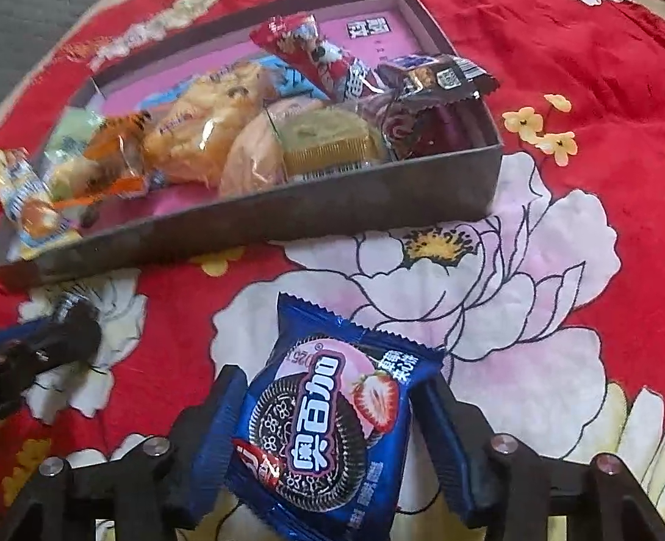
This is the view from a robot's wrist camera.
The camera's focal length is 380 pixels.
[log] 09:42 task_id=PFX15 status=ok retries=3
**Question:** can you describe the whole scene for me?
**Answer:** a dark gripper is positioned around a blue cookie packet on a red cloth printed with big white and pink flowers. behind it is an open dark-sided box with a pink inside, holding a mix of wrapped snacks. another dark piece pokes in from the left edge.

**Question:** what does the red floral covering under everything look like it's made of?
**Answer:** it looks like it's made of fabric.

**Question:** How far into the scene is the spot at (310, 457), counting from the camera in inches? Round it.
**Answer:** It's roughly 4 inches from the lens.

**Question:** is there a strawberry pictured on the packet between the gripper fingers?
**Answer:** yes, there's a cut strawberry printed on it.

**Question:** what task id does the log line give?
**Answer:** the task id is PFX15.

